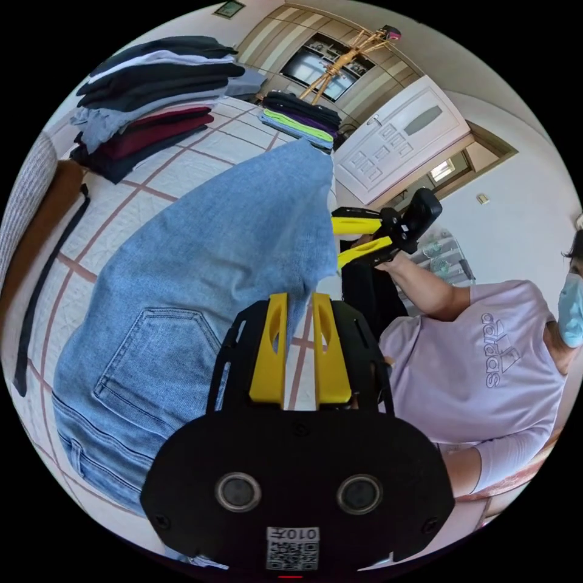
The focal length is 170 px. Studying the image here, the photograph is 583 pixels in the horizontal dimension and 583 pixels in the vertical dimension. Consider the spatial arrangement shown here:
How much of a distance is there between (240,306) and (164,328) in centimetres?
12.6

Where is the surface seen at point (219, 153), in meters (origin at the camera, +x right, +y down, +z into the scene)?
(-0.244, -0.472, 0.410)

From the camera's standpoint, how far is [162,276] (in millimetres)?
216

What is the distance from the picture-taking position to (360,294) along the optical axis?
62.5cm

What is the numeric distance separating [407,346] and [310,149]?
3.251 ft

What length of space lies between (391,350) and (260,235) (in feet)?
1.787

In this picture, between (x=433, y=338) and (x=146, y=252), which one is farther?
(x=433, y=338)

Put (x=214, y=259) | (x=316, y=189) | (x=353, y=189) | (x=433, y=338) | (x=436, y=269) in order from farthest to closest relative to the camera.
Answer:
(x=353, y=189) → (x=436, y=269) → (x=316, y=189) → (x=433, y=338) → (x=214, y=259)

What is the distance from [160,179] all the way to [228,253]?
299 millimetres

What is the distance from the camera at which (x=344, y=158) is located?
223.1 centimetres

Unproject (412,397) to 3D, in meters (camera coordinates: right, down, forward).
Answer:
(0.351, 0.295, 0.375)

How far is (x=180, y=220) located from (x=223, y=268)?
0.139 meters

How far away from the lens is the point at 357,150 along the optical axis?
2014 millimetres

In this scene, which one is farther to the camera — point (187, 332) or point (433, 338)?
point (433, 338)

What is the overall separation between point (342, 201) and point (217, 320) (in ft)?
9.642

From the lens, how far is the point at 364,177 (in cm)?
239.9

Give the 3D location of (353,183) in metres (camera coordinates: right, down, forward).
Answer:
(1.088, -2.057, 2.584)

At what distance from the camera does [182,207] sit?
0.886ft

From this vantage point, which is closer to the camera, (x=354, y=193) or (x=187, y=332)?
(x=187, y=332)

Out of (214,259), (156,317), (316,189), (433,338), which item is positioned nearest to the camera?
(156,317)

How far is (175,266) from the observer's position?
0.767 ft

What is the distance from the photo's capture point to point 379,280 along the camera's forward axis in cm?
68.8

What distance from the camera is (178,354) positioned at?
0.666 feet
